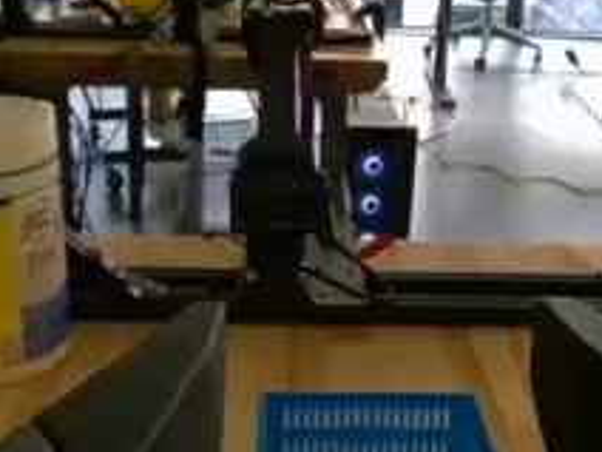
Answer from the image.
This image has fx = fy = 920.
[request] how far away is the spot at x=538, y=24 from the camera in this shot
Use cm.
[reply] The spot at x=538, y=24 sits about 439.4 centimeters away.
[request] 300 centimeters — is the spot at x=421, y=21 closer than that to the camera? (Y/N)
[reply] N.
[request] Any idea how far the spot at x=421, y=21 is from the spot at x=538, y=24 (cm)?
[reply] Estimated: 56.9 centimeters.
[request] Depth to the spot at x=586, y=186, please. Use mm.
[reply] It's about 3443 millimeters away.
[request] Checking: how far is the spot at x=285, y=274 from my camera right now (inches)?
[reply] Close to 33.4 inches.
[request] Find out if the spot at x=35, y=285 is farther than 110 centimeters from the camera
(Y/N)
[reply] N.
